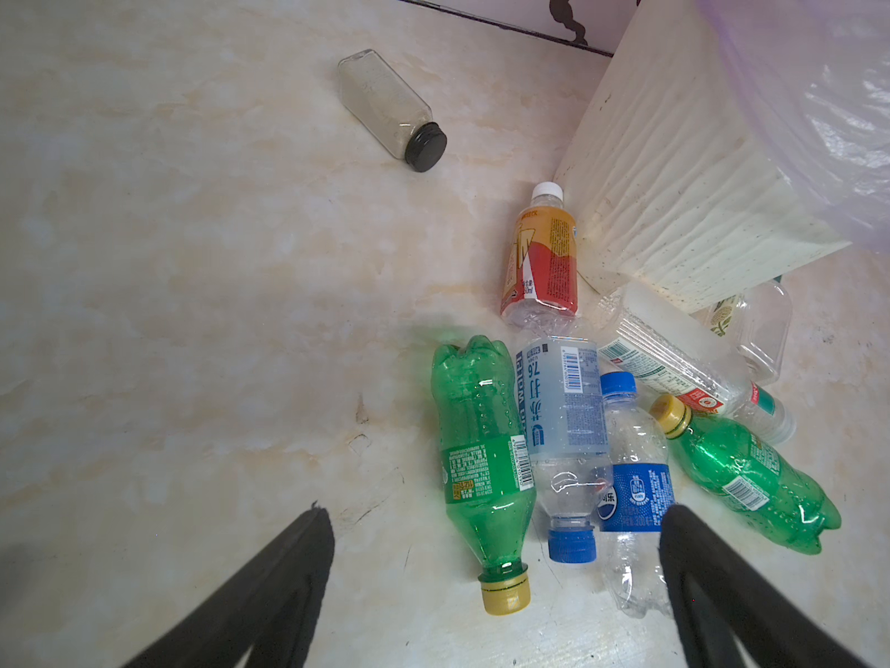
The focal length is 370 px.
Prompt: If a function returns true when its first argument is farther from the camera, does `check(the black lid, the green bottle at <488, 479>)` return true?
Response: Yes.

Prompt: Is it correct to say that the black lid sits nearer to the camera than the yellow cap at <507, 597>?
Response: No.

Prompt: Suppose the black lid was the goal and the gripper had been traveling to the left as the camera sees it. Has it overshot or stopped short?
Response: Stopped short.

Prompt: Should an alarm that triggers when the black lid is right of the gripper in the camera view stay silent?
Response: Yes.

